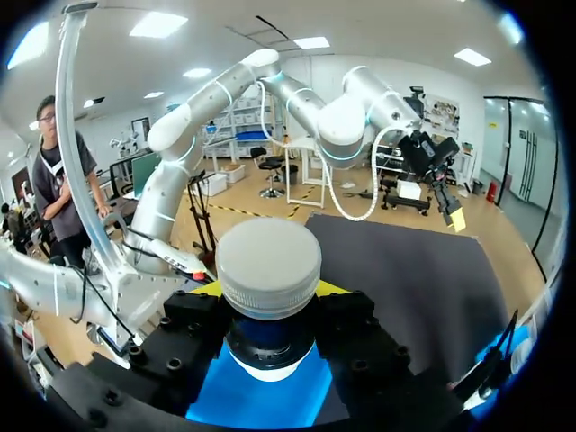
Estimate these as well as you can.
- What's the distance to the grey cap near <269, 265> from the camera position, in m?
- About 0.064 meters
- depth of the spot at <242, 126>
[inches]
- About 166.7 inches
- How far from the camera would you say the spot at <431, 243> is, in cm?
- About 43.7 centimeters
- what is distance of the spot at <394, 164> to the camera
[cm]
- About 277.8 centimeters
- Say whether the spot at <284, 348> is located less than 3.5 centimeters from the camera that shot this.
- No
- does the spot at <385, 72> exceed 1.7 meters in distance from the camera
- Yes
